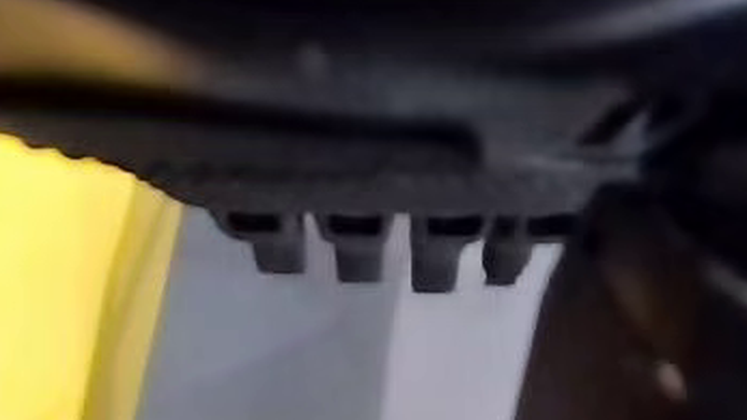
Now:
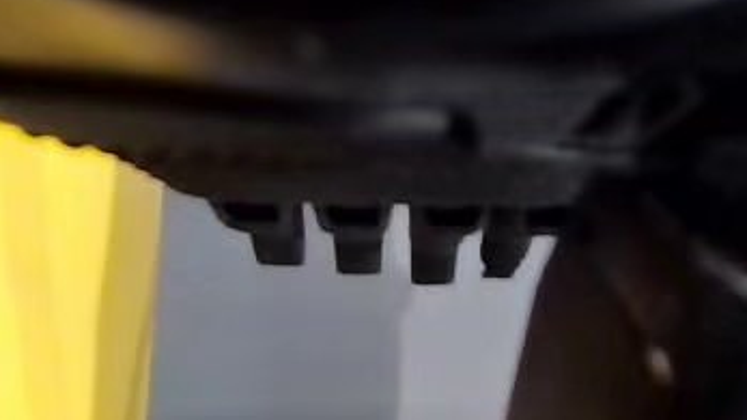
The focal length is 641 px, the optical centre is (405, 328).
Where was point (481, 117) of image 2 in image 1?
on the gripper
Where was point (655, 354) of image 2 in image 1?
on the gripper
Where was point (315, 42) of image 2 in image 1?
on the gripper
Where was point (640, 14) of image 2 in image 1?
on the gripper
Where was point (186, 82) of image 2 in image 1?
on the gripper
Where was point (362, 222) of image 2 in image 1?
on the gripper
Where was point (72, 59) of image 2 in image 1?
on the gripper
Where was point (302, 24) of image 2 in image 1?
on the gripper
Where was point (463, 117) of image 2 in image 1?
on the gripper
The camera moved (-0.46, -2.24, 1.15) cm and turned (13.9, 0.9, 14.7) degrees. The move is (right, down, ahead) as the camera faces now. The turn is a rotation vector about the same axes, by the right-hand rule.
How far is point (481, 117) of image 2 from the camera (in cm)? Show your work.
Match in image 1: it moves with the camera, so can't triangulate
Depth: about 5.2 cm
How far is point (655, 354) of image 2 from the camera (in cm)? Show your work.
Match in image 1: it moves with the camera, so can't triangulate
Depth: about 5.1 cm
